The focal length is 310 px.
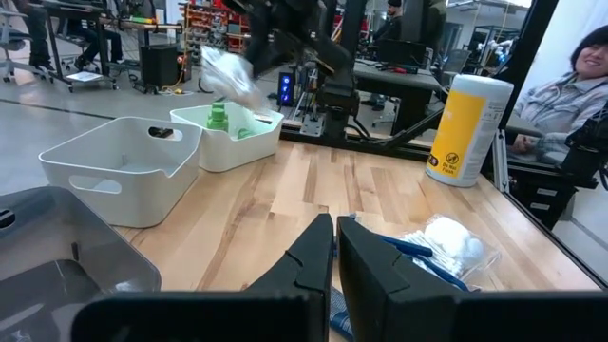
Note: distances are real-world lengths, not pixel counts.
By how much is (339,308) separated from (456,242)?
20.4 cm

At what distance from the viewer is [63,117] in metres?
2.28

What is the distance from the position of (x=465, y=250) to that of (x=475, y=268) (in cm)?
2.5

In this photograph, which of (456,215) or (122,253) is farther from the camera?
(456,215)

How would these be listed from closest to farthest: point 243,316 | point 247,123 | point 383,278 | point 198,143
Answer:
1. point 243,316
2. point 383,278
3. point 198,143
4. point 247,123

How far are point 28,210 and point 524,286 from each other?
0.55 m

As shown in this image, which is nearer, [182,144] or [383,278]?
[383,278]

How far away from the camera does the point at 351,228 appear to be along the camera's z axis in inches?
3.69

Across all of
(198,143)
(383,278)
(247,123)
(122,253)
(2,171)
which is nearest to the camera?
(383,278)

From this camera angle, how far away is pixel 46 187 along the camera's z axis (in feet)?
0.95

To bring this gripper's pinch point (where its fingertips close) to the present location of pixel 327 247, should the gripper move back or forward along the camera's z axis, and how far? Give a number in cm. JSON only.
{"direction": "back", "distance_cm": 3.0}

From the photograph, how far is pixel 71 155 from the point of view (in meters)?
0.40

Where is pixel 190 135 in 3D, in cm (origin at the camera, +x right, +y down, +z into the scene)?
(-19.3, -6.3, 50.8)

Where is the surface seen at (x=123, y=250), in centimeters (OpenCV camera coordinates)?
(-15.2, 6.4, 25.3)

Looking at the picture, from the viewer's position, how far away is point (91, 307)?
3.5 cm

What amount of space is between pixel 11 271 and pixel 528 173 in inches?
38.40

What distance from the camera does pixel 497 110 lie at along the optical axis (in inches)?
22.50

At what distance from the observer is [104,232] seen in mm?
264

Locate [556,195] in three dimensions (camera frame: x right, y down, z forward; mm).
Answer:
(657, 57, 802)

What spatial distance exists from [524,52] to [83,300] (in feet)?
2.63

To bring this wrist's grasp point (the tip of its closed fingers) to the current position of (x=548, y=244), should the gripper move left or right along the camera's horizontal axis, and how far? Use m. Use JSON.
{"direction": "right", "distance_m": 0.366}

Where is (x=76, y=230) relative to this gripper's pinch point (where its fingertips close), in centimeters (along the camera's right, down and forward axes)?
(-23.6, 3.7, 18.8)

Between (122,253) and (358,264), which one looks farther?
(122,253)

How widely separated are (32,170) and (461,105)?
210.9 centimetres

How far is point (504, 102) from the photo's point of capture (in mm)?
570

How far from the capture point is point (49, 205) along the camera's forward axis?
29.5 cm

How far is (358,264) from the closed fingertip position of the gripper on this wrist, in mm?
32
